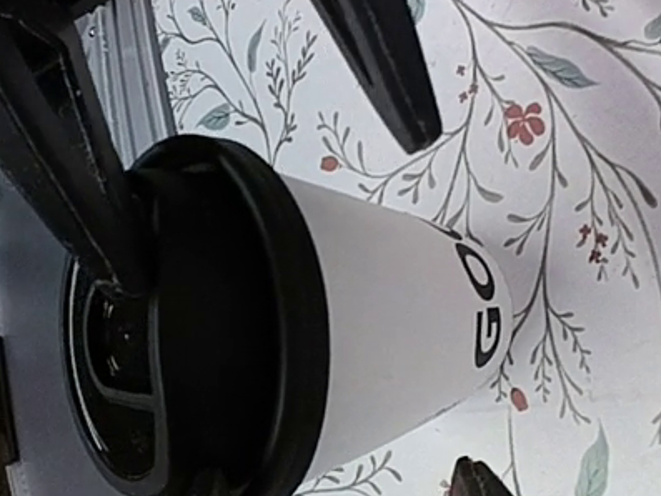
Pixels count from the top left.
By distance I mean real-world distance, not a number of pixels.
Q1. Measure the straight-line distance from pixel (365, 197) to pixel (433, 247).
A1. About 0.083 m apart.

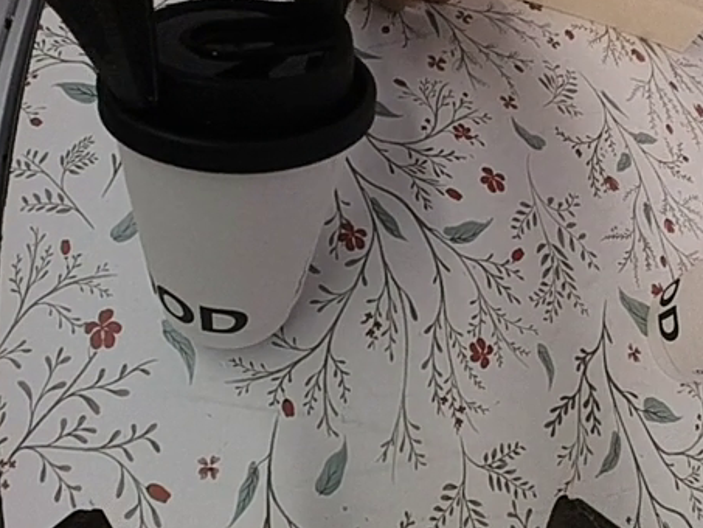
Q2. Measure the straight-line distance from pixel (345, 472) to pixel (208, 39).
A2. About 0.184 m apart.

